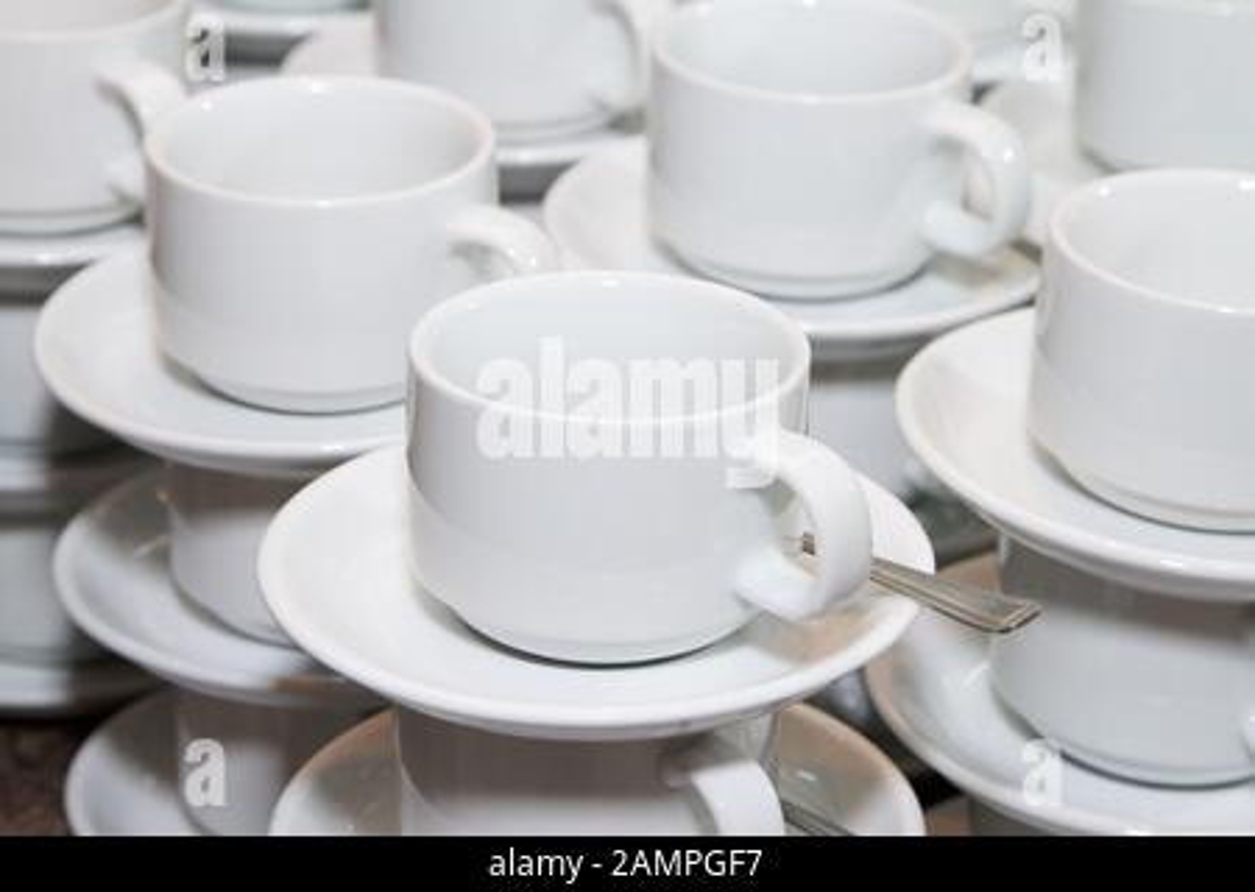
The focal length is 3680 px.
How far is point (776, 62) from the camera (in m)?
1.002
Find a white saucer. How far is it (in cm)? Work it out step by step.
Pixel: (517, 684)
Opposite edges: (266, 589), (891, 645)
Apparent size = sqrt((891 - 266)^2 + (645 - 589)^2) = 628 px
Real size ≈ 13.3 cm
Distance = focal length * real size / apparent size = 3680 * 13.3 / 628 = 77.9 cm
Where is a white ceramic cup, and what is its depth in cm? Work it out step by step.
Pixel: (623, 469)
Opposite edges: (411, 408), (868, 536)
Apparent size = sqrt((868 - 411)^2 + (536 - 408)^2) = 475 px
Real size ≈ 9.9 cm
Distance = focal length * real size / apparent size = 3680 * 9.9 / 475 = 76.7 cm
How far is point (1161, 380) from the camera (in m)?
0.820
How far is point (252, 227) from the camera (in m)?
0.873
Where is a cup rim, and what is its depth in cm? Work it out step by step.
Pixel: (603, 282)
Opposite edges: (411, 341), (810, 349)
Apparent size = sqrt((810 - 411)^2 + (349 - 341)^2) = 399 px
Real size ≈ 8.5 cm
Distance = focal length * real size / apparent size = 3680 * 8.5 / 399 = 78.4 cm
